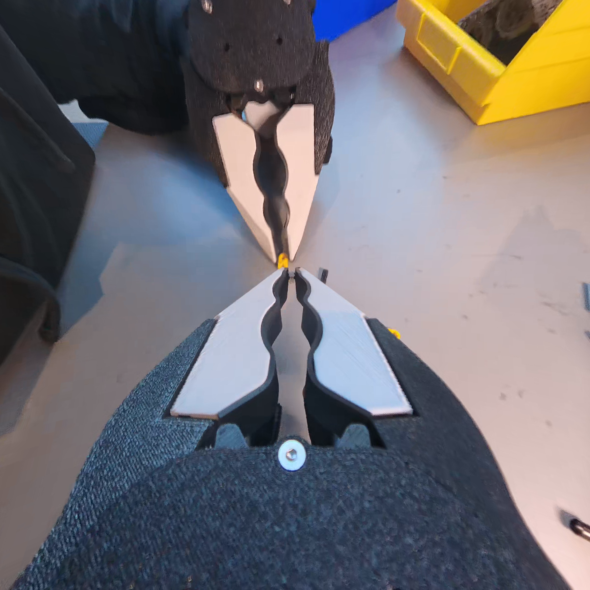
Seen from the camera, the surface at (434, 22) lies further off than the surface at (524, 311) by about eight centimetres.
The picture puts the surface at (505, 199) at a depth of twenty-three centimetres.
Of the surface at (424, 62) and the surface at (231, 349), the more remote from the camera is the surface at (424, 62).
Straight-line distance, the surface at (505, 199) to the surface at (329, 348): twenty-five centimetres.
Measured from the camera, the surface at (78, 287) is twenty centimetres away.
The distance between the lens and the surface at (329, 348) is eight centimetres.
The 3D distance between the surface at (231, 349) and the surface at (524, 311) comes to twenty-one centimetres.
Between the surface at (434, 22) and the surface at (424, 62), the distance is four centimetres.
